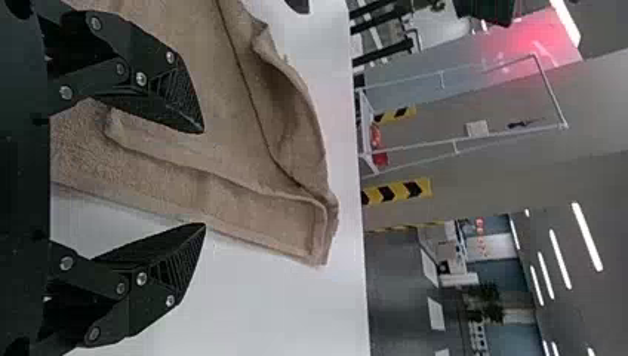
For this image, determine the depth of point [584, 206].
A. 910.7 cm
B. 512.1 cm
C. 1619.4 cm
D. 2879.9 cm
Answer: B.
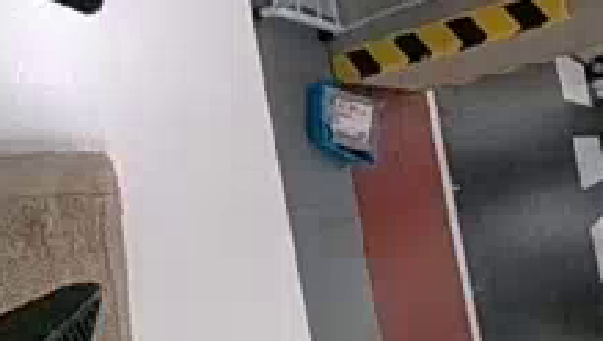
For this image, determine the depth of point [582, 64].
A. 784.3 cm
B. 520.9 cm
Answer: A.
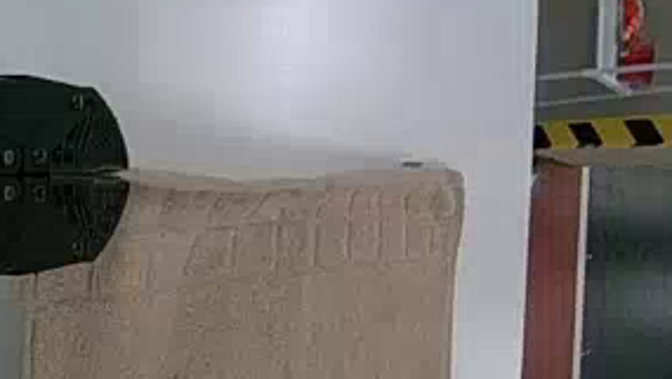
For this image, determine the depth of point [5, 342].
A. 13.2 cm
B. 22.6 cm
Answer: B.
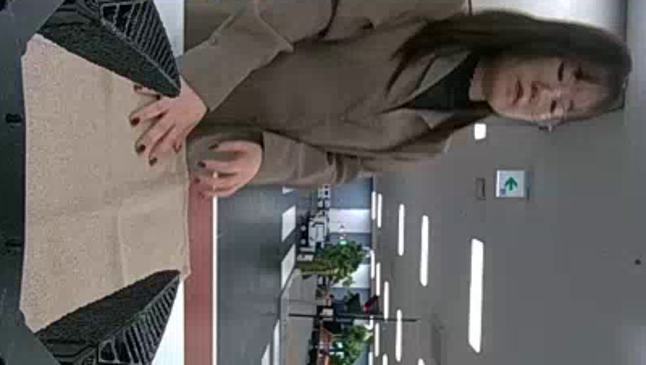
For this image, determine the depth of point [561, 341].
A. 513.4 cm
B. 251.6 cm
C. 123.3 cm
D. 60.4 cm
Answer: B.
